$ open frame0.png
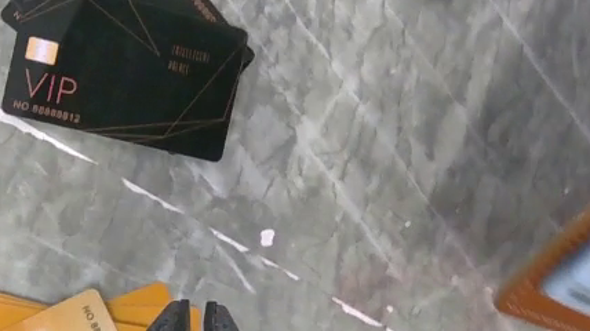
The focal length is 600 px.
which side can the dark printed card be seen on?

left

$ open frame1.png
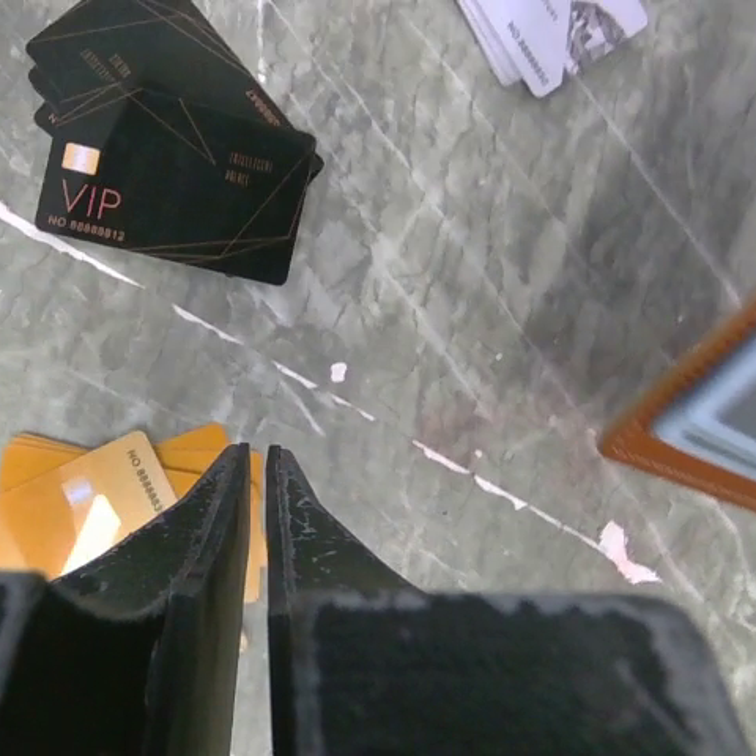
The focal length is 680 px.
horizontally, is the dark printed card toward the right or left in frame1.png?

left

